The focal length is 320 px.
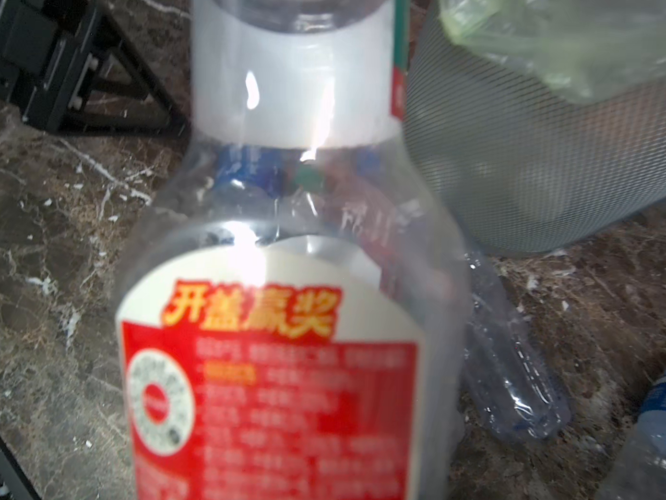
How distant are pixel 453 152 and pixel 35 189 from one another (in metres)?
0.388

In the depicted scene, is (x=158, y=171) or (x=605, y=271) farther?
(x=605, y=271)

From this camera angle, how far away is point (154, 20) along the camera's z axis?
0.398 metres

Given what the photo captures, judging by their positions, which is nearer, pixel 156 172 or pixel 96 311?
pixel 96 311

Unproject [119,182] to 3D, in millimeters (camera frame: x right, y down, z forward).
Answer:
(-217, -64, 300)

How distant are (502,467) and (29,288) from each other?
40.8 cm

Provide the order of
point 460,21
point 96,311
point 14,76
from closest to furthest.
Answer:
point 14,76
point 460,21
point 96,311

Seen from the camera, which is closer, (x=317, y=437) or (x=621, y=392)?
(x=317, y=437)

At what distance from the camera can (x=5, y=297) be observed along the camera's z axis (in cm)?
24.0

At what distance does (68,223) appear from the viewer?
27.4 centimetres

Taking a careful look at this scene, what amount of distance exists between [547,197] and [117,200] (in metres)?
0.366

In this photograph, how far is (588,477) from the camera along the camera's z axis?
10.44 inches

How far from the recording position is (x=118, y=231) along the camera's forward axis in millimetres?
280

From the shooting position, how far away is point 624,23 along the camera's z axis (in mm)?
143

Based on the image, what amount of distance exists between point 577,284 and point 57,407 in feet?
1.486

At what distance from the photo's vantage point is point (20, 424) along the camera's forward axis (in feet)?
0.683

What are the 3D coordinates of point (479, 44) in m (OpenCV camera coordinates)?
(0.074, -0.099, 0.184)

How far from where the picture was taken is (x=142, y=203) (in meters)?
0.294

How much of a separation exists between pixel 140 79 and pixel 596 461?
39.9 cm

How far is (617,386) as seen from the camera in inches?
11.69

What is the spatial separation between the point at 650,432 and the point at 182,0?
0.617m

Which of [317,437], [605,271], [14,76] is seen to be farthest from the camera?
[605,271]

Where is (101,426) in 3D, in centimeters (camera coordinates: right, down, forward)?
(-17.6, 12.6, 21.8)
